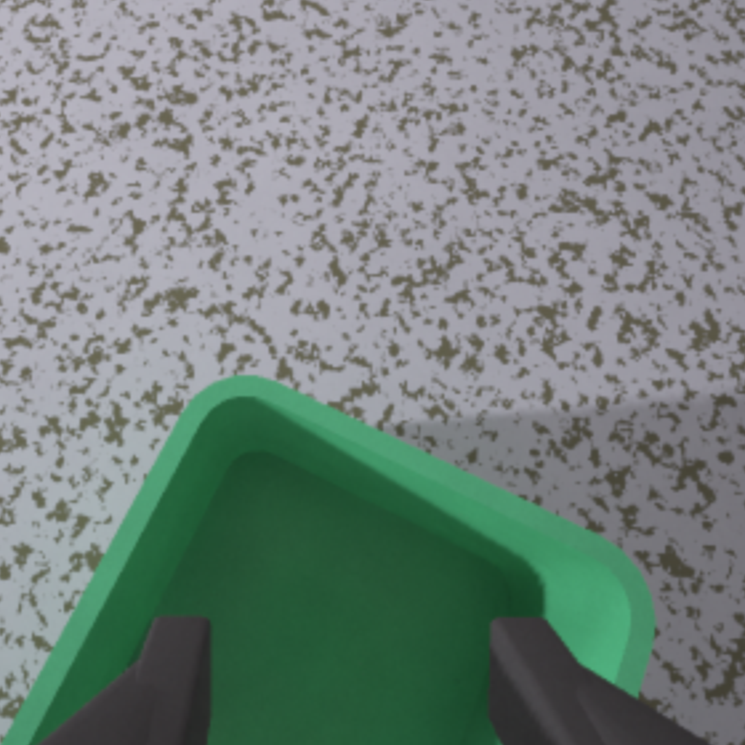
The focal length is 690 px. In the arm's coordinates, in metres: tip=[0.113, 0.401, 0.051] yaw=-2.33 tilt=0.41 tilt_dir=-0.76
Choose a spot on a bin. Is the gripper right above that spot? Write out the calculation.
Bin: pixel (339, 623)
Going straight down, the gripper lands at: (313, 612)
Offset right in the picture ≈ 0.008 m
Offset up in the picture ≈ -0.003 m
Picture right, in the arm's axes = (cos(yaw), sin(yaw)) = (cos(-2.33), sin(-2.33)) = (-0.688, -0.725)
Picture up, in the arm's axes = (-sin(yaw), cos(yaw)) = (0.725, -0.688)
Move = offset right × picture right + offset up × picture up = 0.008 × (-0.688, -0.725) + (-0.003) × (0.725, -0.688) = (-0.008, -0.004) m
Target = tip + move = (0.113, 0.401) + (-0.008, -0.004) = (0.105, 0.397) m
Distance to move = √((-0.008)² + (-0.004)²) = 0.009 m
Lined up (within 0.02 m)? 0.009 < 0.02, so yes
